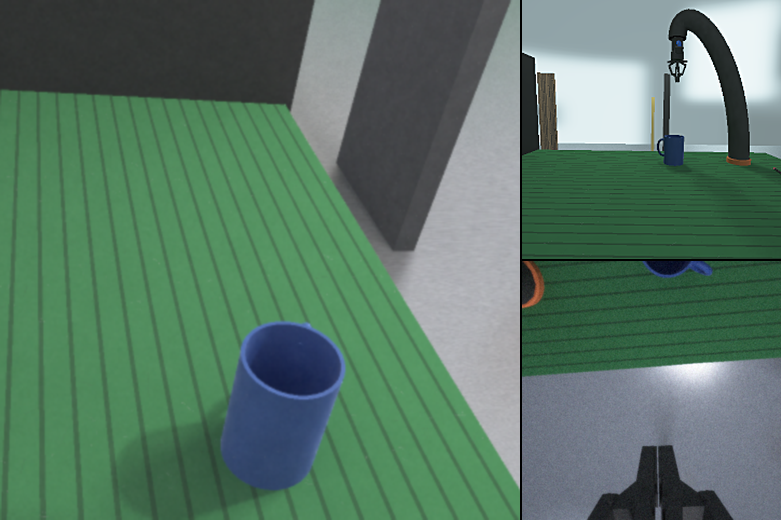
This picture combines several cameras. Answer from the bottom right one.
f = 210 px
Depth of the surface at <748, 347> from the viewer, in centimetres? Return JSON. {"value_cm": 42.8}
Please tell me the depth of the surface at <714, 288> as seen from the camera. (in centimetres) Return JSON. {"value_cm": 37.9}
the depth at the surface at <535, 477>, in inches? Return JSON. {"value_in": 70.3}
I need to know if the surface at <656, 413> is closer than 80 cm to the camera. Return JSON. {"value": false}
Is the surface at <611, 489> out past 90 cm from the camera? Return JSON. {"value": true}
